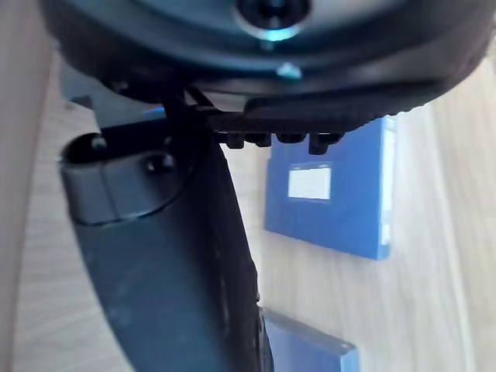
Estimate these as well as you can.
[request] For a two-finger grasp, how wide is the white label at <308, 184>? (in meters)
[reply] About 0.040 meters
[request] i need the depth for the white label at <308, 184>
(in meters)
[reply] About 0.321 meters
